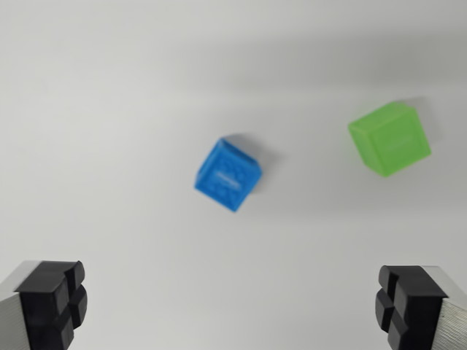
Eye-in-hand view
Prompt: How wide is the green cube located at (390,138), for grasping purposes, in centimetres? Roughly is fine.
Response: Around 7 cm

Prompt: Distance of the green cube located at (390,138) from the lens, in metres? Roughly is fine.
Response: Around 0.38 m

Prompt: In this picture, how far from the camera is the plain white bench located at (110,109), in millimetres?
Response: Around 413 mm

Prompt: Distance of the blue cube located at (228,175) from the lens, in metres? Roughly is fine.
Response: Around 0.39 m

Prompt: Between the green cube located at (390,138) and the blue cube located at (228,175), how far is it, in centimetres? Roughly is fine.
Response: Around 17 cm

